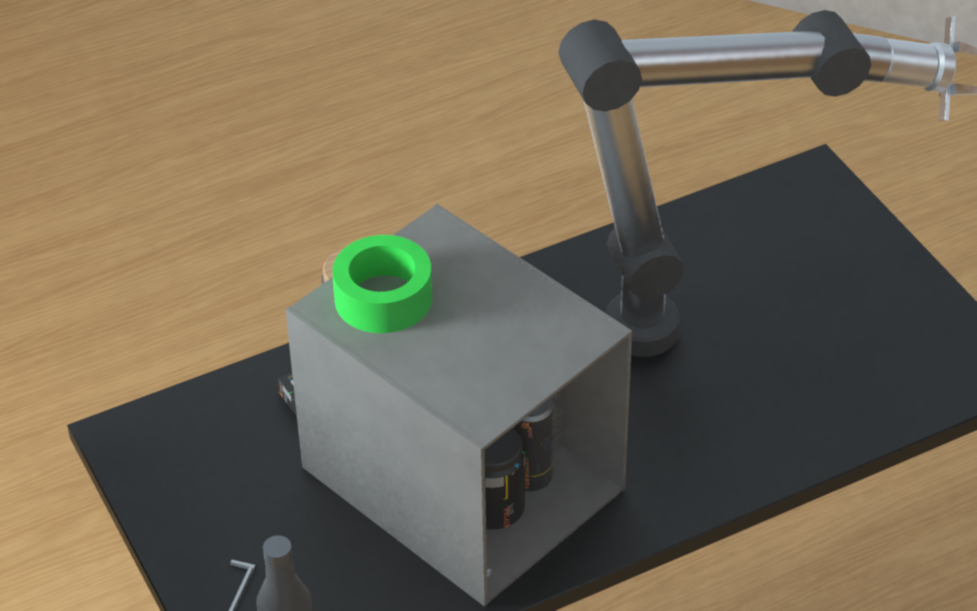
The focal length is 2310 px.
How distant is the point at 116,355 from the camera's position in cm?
426.0

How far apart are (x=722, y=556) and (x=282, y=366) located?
119.8 cm

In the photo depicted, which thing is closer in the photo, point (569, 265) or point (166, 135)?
point (569, 265)

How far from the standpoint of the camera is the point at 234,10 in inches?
196.46

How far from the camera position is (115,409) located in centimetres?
292.0

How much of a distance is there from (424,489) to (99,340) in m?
1.775

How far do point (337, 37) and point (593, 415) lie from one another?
230.5 centimetres

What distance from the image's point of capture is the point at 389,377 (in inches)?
101.37

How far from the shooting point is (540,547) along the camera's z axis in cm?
274.6

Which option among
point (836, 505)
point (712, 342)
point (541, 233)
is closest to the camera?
point (712, 342)

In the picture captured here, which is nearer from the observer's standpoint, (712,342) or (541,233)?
(712,342)

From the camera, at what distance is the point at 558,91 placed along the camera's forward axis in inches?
188.29

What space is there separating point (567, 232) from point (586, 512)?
174.0 centimetres

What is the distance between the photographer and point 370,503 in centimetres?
276.4

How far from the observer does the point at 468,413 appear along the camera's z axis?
253.5 centimetres

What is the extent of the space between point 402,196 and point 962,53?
1.854 meters

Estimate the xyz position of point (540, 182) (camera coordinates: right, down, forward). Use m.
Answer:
(0.102, -0.245, 4.584)

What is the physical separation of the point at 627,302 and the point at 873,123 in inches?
74.61

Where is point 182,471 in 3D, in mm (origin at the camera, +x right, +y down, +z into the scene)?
(-377, 205, 2845)

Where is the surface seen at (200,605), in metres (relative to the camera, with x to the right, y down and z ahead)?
(-0.337, 0.351, 2.698)

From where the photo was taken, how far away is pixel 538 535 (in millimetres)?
2760

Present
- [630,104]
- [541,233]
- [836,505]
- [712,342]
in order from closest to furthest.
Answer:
[630,104]
[712,342]
[836,505]
[541,233]
